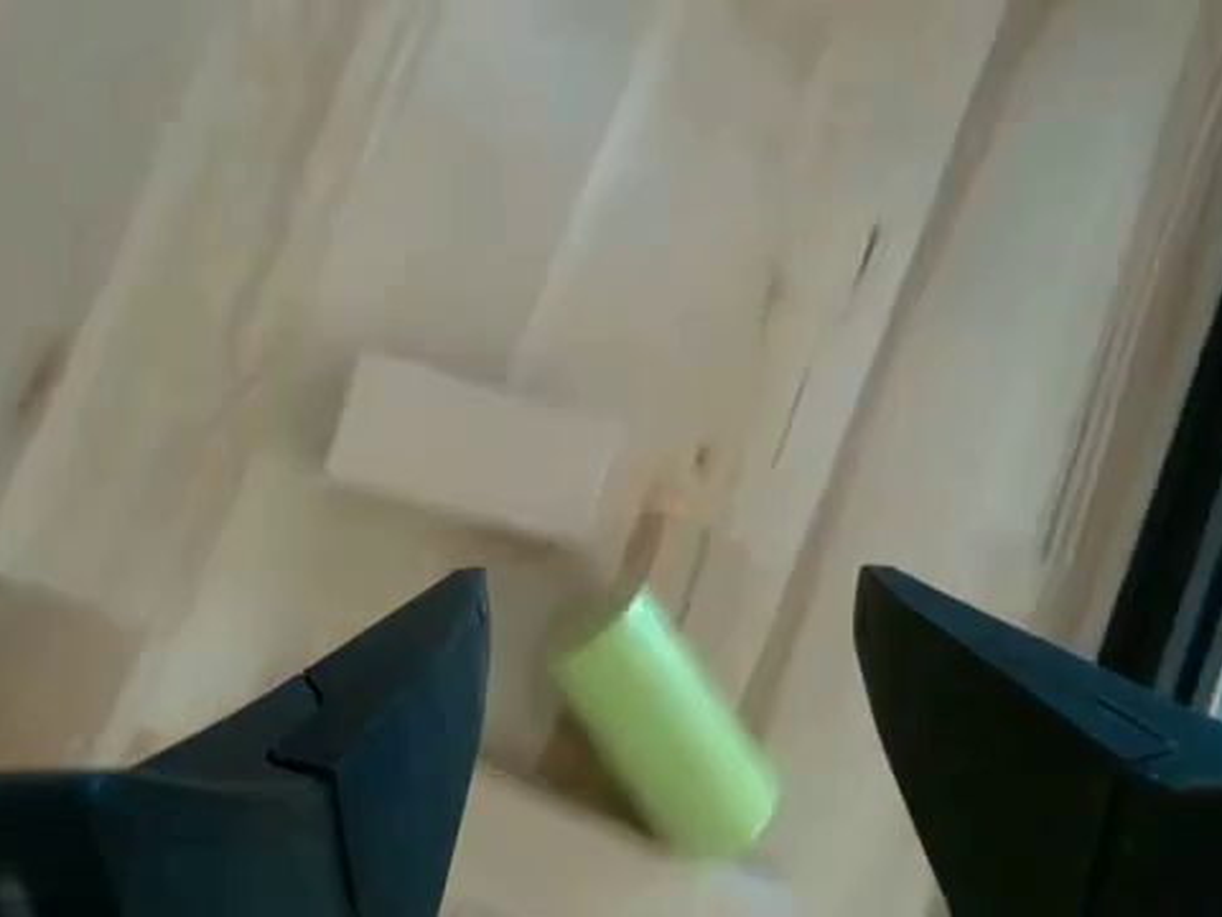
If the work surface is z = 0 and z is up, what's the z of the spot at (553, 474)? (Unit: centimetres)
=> roughly 1.5 cm
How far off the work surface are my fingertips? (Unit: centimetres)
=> roughly 9.7 cm
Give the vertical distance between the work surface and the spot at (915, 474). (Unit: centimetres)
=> roughly 0.0 cm
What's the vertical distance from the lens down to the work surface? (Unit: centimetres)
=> roughly 20.3 cm
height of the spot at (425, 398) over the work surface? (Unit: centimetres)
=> roughly 1.6 cm
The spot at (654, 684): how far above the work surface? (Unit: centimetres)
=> roughly 2.7 cm
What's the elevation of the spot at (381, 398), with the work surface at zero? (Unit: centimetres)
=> roughly 1.6 cm
